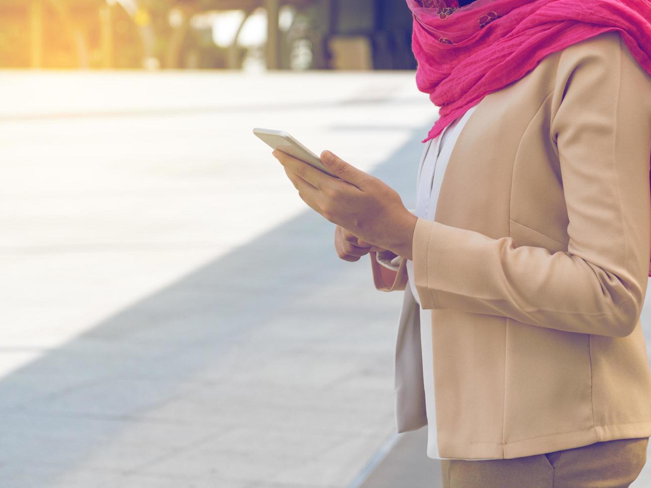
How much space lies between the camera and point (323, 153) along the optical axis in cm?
119

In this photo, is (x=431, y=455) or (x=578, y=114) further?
(x=431, y=455)

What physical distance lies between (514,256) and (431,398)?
29 centimetres

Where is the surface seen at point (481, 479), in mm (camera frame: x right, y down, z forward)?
(206, 311, 1264)

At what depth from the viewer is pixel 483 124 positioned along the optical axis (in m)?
1.19

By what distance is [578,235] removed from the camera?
111 centimetres

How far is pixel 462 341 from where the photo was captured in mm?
1263

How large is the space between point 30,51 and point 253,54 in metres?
7.89

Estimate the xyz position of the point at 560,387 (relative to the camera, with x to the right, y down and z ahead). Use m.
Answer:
(0.30, 0.18, 1.23)

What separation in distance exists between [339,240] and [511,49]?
480 mm

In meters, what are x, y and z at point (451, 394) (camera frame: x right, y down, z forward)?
(0.17, 0.20, 1.29)

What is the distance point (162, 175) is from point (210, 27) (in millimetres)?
26384

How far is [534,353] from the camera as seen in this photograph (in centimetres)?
123

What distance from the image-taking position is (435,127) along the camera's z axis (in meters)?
1.32

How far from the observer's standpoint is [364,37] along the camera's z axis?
25576mm

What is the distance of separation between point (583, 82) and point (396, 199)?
0.26 metres

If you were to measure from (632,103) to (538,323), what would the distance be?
282mm

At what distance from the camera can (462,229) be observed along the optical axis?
1193mm

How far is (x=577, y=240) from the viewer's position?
1.12 m

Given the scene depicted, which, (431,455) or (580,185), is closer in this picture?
(580,185)
